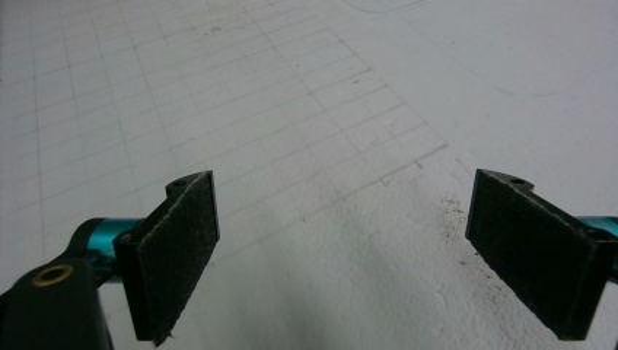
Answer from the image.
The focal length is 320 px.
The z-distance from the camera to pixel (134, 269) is 6.2 centimeters.
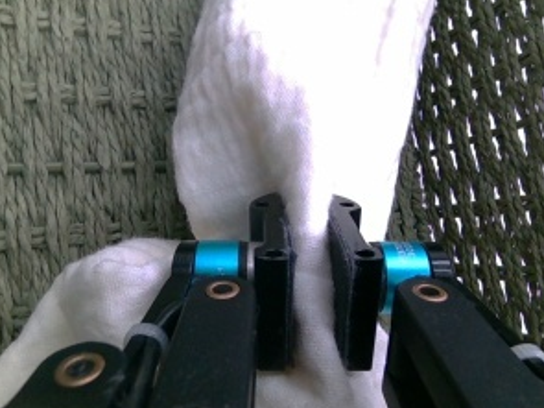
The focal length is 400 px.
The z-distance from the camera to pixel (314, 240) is 9.2 centimeters.
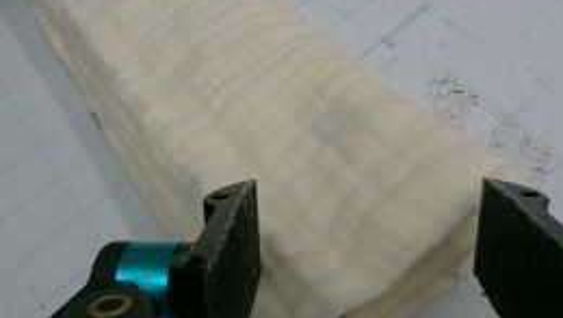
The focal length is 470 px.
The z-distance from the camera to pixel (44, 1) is 22.5 centimeters.
